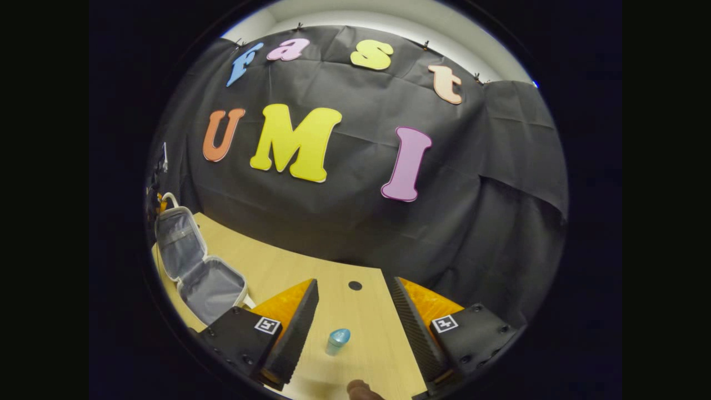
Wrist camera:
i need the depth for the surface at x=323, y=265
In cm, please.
66.2 cm

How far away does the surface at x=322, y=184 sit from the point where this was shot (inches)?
26.2 in

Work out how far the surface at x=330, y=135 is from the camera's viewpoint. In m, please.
0.594 m

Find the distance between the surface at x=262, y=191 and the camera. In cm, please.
67.0 cm

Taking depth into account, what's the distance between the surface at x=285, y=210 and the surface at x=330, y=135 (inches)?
14.5 in

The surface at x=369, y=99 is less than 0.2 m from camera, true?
nope

